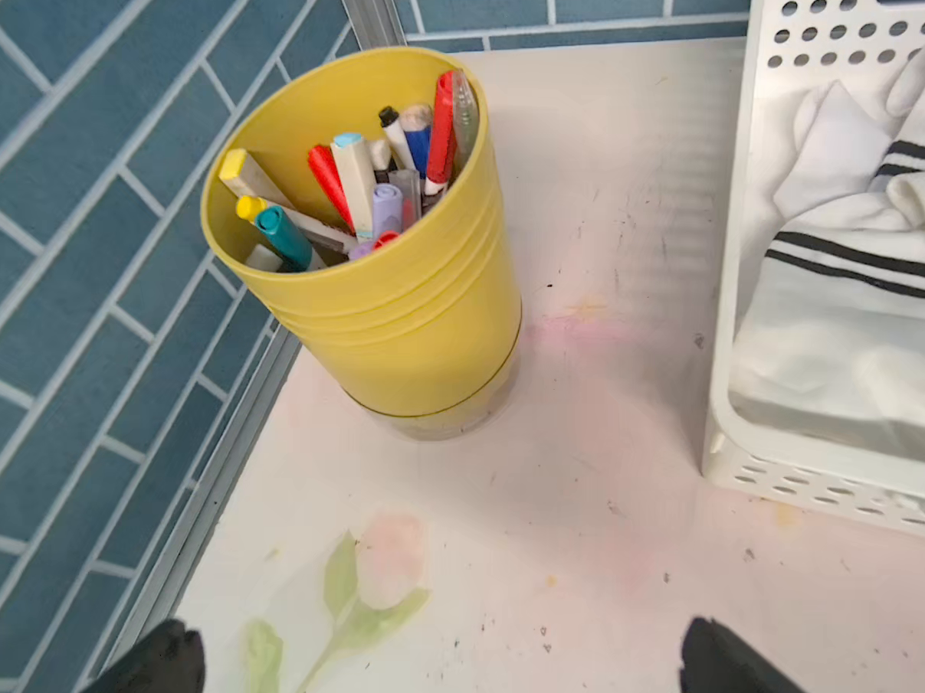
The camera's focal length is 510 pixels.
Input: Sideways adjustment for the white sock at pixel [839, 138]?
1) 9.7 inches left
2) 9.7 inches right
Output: 2
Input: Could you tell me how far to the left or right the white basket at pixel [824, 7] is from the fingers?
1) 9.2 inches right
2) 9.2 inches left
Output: 1
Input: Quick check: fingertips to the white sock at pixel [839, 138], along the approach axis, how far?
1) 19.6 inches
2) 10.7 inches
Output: 2
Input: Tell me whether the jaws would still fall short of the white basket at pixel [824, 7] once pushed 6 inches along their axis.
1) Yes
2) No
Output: 1
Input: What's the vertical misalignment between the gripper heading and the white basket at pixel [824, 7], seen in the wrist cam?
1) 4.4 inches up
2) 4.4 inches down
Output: 1
